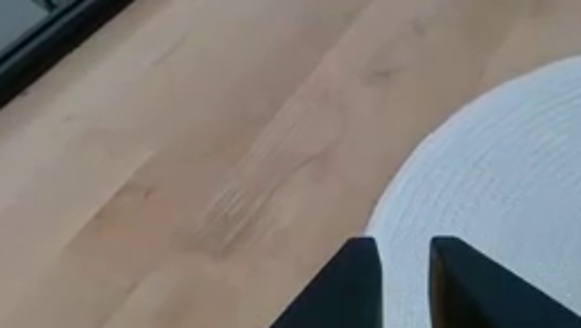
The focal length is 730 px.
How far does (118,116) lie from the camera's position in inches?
16.64

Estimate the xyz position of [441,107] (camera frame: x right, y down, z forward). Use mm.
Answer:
(83, -31, 394)

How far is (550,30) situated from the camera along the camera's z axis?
1.414 feet

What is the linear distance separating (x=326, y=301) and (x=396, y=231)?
0.256m

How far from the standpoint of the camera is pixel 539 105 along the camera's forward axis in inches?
14.97

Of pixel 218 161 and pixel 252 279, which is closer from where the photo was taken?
pixel 252 279

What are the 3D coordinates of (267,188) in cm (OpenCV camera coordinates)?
(-1.1, 1.2, 36.7)

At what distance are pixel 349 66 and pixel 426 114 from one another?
6.2 centimetres

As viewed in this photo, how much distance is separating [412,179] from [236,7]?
20.2 centimetres

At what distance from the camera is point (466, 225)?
13.03 inches

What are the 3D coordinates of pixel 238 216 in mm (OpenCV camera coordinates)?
(-25, 25, 357)

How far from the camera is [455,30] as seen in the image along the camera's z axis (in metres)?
0.443

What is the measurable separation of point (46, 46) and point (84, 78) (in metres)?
0.037

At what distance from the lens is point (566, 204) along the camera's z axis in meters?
0.331

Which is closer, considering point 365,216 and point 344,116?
point 365,216

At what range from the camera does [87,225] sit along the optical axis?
36.5 centimetres

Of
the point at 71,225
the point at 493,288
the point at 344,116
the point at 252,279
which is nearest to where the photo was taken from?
the point at 493,288

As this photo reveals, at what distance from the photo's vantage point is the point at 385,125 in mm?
389

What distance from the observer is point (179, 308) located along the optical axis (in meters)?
0.322

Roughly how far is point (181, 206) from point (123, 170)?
0.046m

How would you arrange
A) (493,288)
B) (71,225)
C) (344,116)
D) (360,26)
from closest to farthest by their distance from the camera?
(493,288), (71,225), (344,116), (360,26)

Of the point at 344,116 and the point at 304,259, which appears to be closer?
the point at 304,259

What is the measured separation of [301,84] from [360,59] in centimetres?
4.0
